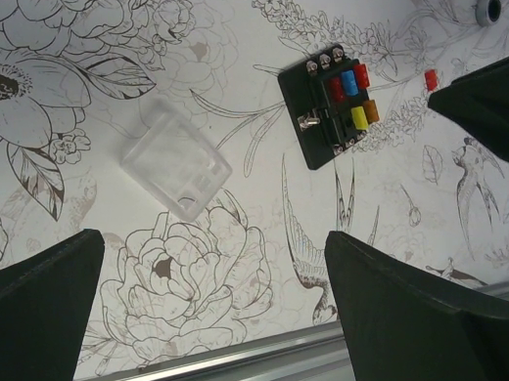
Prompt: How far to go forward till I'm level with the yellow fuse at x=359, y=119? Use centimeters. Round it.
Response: Looks like 16cm.

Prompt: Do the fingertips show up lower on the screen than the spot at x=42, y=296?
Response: No.

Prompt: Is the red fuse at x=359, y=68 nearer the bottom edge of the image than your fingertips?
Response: No.

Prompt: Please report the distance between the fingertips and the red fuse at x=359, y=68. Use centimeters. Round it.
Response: 23cm away.

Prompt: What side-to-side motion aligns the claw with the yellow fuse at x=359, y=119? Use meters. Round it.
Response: From here, 0.12m right.

